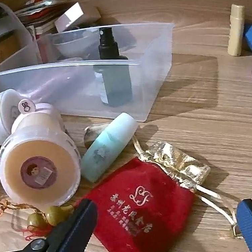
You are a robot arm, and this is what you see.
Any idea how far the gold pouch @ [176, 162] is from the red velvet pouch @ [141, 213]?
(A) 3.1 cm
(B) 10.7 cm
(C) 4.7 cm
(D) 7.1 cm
C
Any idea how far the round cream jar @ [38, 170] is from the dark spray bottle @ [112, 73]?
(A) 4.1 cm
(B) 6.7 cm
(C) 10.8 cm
C
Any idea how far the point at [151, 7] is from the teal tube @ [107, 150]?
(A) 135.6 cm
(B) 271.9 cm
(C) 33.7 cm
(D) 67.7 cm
C
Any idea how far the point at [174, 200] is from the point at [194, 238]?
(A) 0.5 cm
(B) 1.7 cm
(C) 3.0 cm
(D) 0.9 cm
C
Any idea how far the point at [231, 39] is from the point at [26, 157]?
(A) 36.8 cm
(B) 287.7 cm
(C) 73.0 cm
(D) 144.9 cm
A
